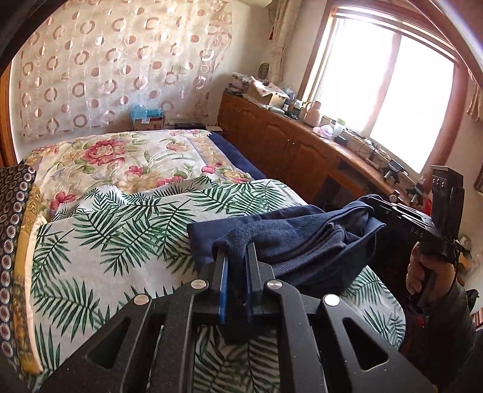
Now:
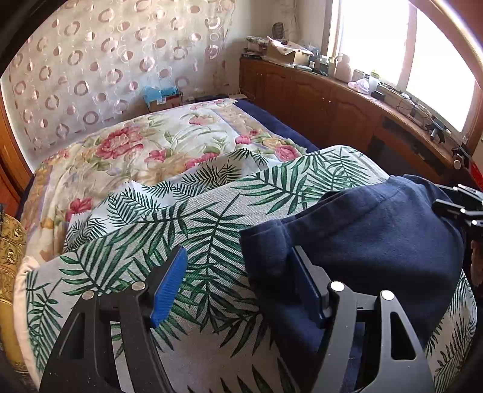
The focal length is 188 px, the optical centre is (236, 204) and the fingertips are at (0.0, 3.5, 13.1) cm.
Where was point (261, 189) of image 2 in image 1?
[203, 198]
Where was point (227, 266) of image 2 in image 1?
[176, 231]
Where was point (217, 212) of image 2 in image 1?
[176, 206]
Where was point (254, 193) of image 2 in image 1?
[199, 200]
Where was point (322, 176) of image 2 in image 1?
[246, 197]
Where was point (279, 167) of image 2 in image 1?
[218, 188]
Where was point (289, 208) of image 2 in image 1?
[217, 210]
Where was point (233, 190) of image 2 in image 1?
[187, 196]
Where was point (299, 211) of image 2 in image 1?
[222, 213]
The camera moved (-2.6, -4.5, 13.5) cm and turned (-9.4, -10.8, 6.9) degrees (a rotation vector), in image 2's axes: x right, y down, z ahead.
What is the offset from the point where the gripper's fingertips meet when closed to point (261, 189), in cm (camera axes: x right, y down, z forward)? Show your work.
Match in image 1: (203, 198)
Lens distortion: small
Corrected for the turn = (203, 198) rotated by (9.4, 10.8, -6.9) degrees = (236, 169)
Parallax in x = 236 - 261 = -25 px
Pixels from centre = 236 - 236 = 0 px
Depth = (focal length * move right - pixels from centre * move ahead) / parallax = (188 * (-2.6) - 0 * 13.5) / (-25) = (-488.8 - 0) / (-25) = -488.8 / (-25) = 19.6 cm
Right of the camera = (x - centre x) * depth / focal length = (261 - 236) * 19.6 / 188 = 2.6 cm
Down from the camera = (y - centre y) * depth / focal length = (189 - 204) * 19.6 / 188 = -1.6 cm
From the fingertips = (right, down, depth) - fingertips = (2.6, -1.6, 19.6) - (0.0, 3.5, 13.1) = (2.6, -5.1, 6.5) cm
Is that point where the fingertips would close? no
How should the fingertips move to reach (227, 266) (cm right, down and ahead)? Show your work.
Match in image 1: (176, 231)
Lens distortion: small
Corrected for the turn = (176, 231) rotated by (9.4, 10.8, -6.9) degrees = (215, 204)
Parallax in y = 204 - 266 = -62 px
Pixels from centre = 204 - 204 = 0 px
Depth = (focal length * move down - pixels from centre * move ahead) / parallax = (188 * (-4.5) - 0 * 13.5) / (-62) = (-846 - 0) / (-62) = -846 / (-62) = 13.6 cm
Right of the camera = (x - centre x) * depth / focal length = (227 - 236) * 13.6 / 188 = -0.7 cm
Down from the camera = (y - centre y) * depth / focal length = (266 - 204) * 13.6 / 188 = 4.5 cm
From the fingertips = (right, down, depth) - fingertips = (-0.7, 4.5, 13.6) - (0.0, 3.5, 13.1) = (-0.7, 1.0, 0.5) cm
Is that point where the fingertips would close? maybe
